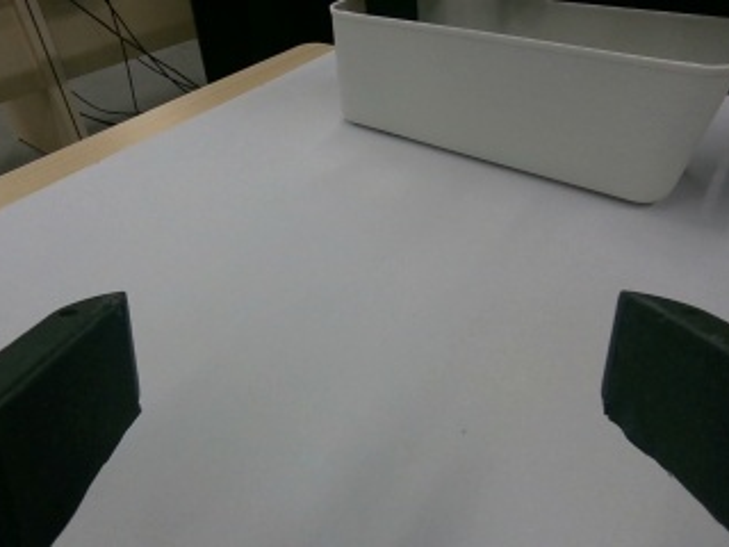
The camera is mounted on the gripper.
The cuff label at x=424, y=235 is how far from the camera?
The camera can't see the cuff label from here.
dist the spot at x=399, y=258 to the spot at x=130, y=288?
Roughly 16.3 cm in a straight line.
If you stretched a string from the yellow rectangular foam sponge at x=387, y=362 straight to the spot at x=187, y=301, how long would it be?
I don't see a yellow rectangular foam sponge.
What is the distance between the spot at x=272, y=167 and the white bin at x=531, y=112, measured point to point?
Around 19.7 cm.
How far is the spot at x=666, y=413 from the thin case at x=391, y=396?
I can't spot any thin case.
